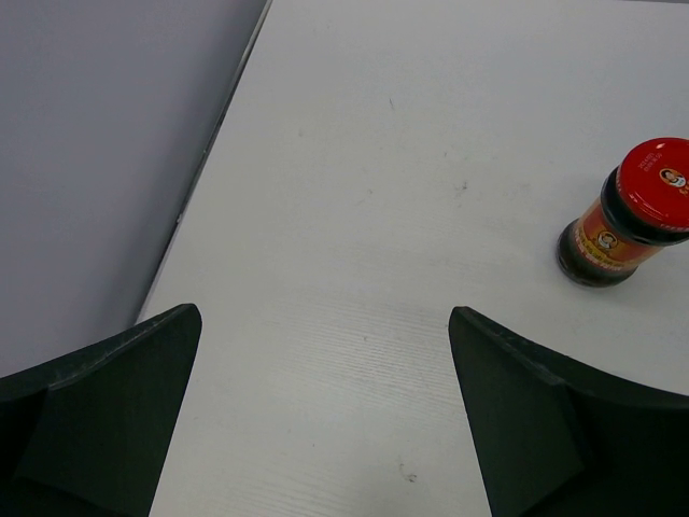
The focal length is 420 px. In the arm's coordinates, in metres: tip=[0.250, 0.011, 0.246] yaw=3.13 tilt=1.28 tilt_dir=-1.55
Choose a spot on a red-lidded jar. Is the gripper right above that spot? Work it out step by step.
Red-lidded jar: pixel (640, 215)
Spot straight below the gripper: (367, 387)
Offset right in the image ≈ 0.183 m
Offset up in the image ≈ 0.087 m
Image right, in the arm's axes = (cos(yaw), sin(yaw)) = (cos(3.13), sin(3.13)) = (-1.000, 0.012)
Image up, in the arm's axes = (-sin(yaw), cos(yaw)) = (-0.012, -1.000)
Move = offset right × image right + offset up × image up = 0.183 × (-1.000, 0.012) + 0.087 × (-0.012, -1.000) = (-0.184, -0.085) m
Goal = tip + move = (0.250, 0.011) + (-0.184, -0.085) = (0.066, -0.074) m
Distance to move = √((-0.184)² + (-0.085)²) = 0.203 m
Lined up (within 0.02 m)? 0.203 ≥ 0.02, so no
